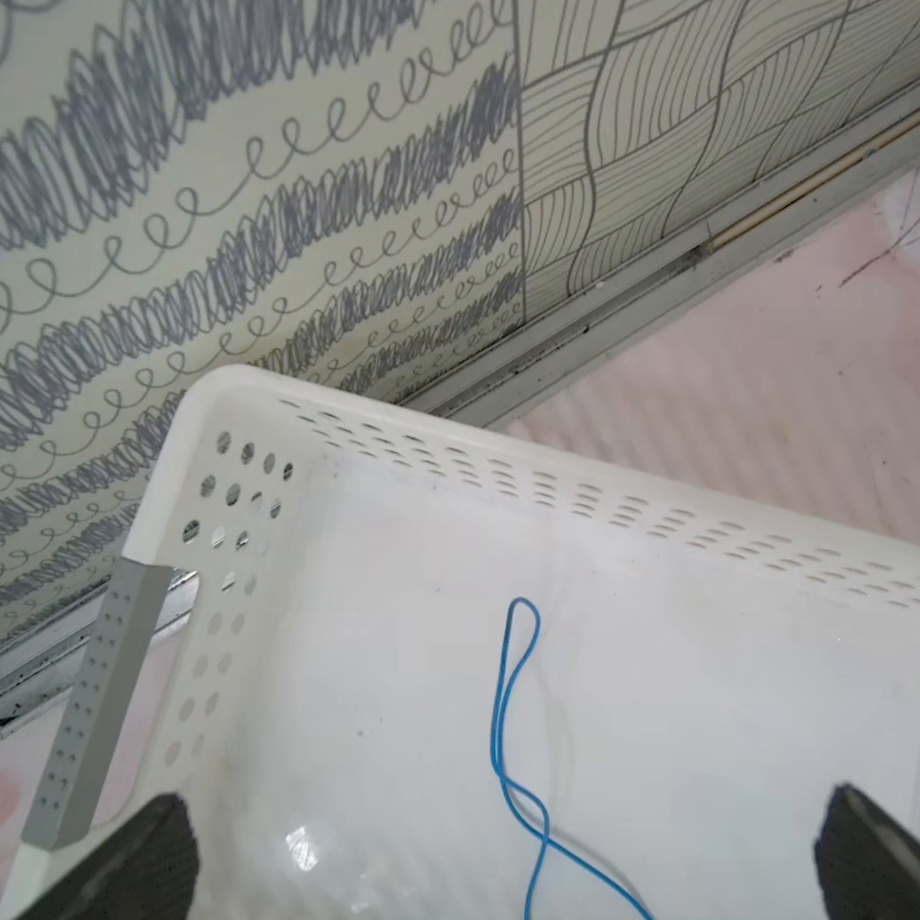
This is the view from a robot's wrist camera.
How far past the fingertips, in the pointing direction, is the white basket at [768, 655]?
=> Approximately 12.8 cm.
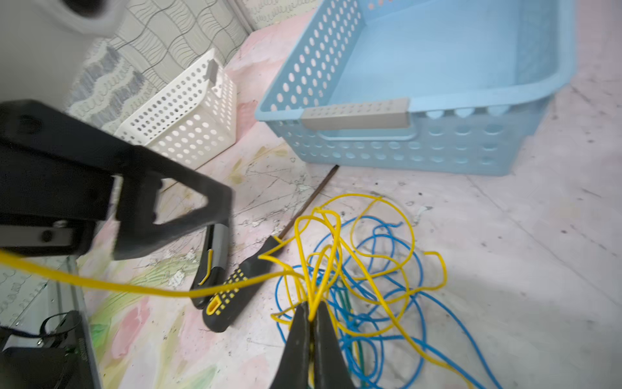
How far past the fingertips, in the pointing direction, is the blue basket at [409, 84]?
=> Approximately 20.9 cm.
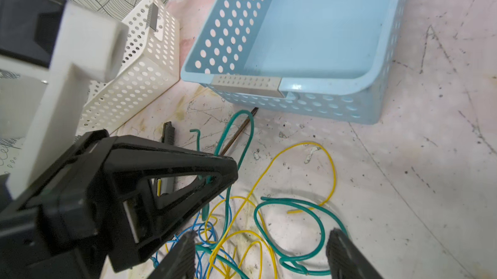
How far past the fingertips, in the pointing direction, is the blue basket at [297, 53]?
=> Approximately 21.7 cm.
